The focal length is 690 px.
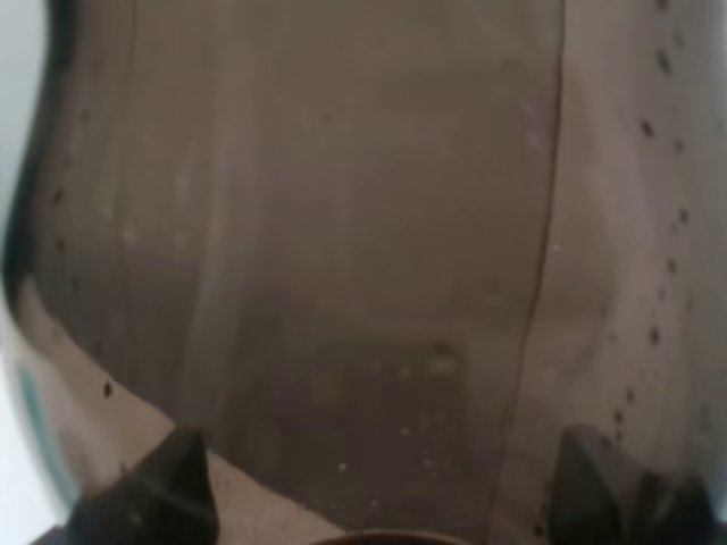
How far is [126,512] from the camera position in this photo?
0.300 feet

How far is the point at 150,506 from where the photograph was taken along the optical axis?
0.312 ft

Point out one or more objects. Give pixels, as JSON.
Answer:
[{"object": "bottle", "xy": [340, 249]}]

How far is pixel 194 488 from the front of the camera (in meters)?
0.106

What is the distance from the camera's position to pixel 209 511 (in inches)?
4.83
